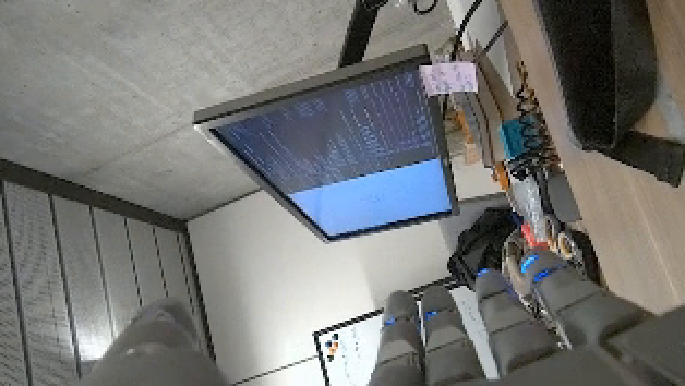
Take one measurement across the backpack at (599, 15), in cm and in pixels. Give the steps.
Real size ≈ 6.0 cm
Opposite edges: (543, 30), (646, 4)
Apparent size = √((646 - 543)² + (30 - 4)²) = 106 px
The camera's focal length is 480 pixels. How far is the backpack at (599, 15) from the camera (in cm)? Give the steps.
Depth = focal length · real size / apparent size = 480 · 6.0 / 106 = 27.2 cm
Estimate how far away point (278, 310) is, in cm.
253.0
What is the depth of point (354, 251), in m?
2.473
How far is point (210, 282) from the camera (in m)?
2.646
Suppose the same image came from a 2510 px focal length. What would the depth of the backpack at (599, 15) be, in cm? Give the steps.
Depth = focal length · real size / apparent size = 2510 · 6.0 / 106 = 142.1 cm
